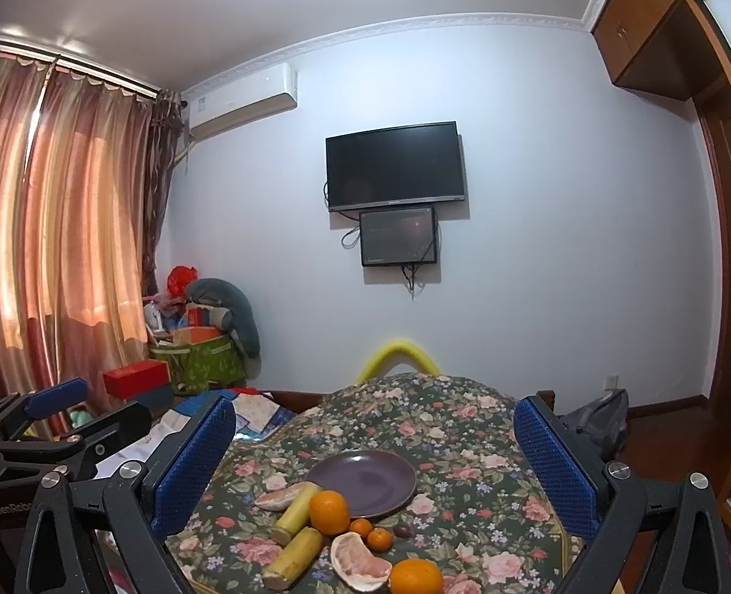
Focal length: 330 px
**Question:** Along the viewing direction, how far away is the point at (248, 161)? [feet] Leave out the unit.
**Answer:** 6.4

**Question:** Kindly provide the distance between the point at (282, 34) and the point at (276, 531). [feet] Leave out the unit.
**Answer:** 7.9

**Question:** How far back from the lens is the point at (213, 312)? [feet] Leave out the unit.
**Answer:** 6.1

